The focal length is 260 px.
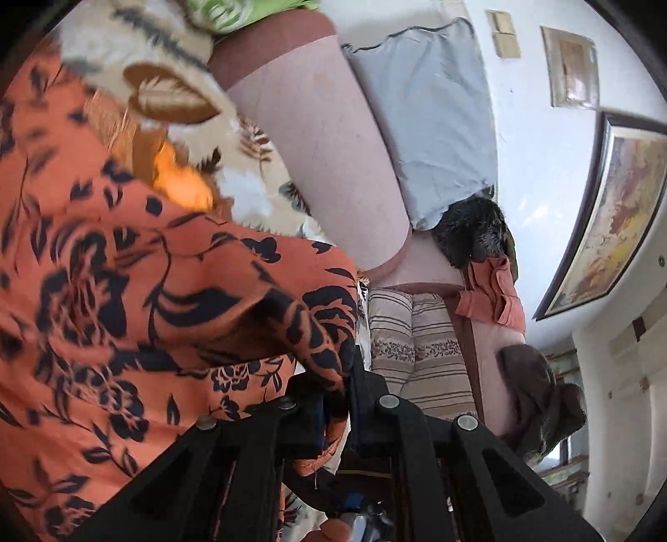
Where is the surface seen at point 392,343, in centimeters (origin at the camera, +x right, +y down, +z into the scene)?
(18.4, 17.2, 74.9)

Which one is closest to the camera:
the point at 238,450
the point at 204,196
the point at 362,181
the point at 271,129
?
the point at 238,450

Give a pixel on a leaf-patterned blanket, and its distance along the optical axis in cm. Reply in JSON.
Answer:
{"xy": [175, 95], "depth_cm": 20.5}

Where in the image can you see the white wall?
[537, 137]

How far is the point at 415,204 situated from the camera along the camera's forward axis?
0.736 m

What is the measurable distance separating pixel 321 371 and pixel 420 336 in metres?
0.801

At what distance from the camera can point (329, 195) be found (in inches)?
21.49

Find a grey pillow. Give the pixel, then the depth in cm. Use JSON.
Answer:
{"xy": [433, 116], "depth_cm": 51.4}

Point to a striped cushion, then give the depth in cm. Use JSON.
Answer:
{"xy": [417, 346], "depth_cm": 79.4}

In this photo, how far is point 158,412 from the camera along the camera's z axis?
142 mm

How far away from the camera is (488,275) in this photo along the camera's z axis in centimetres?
80.7

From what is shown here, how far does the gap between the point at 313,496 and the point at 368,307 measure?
2.194ft

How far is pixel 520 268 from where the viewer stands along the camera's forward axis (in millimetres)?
1250

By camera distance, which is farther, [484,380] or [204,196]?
[484,380]

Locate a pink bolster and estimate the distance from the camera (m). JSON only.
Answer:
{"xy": [317, 137], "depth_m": 0.439}

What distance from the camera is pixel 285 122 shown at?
0.399 meters

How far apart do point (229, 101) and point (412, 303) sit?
2.703 feet

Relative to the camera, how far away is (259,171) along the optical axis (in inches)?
14.71

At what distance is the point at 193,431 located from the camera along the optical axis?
0.060m

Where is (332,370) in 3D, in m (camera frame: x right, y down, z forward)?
(0.000, 0.030, 0.089)

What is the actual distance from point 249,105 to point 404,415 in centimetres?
49.5
